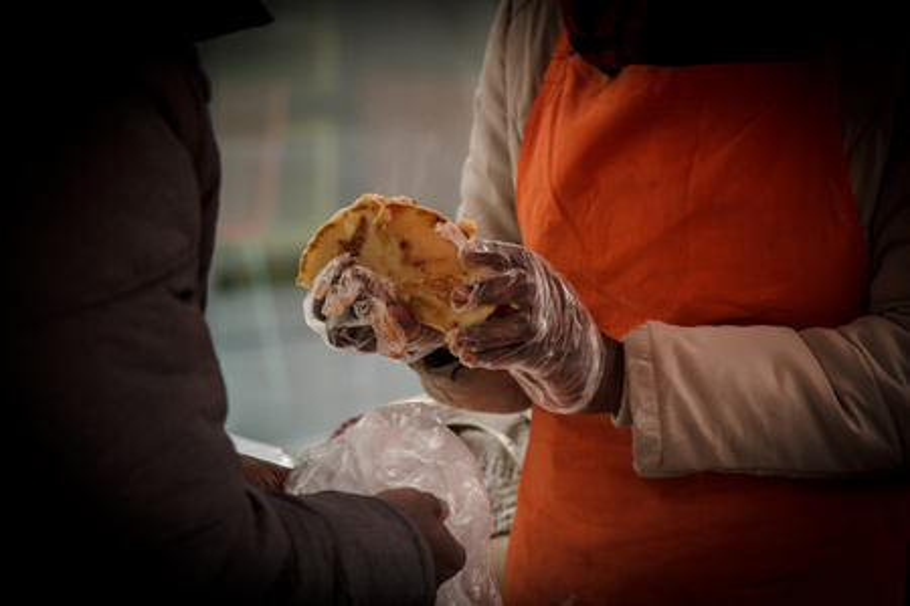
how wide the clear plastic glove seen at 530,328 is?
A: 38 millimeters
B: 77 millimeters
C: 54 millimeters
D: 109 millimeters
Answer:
D
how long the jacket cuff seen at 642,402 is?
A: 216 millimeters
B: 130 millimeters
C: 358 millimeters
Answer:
B
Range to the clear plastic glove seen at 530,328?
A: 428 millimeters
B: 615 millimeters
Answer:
B
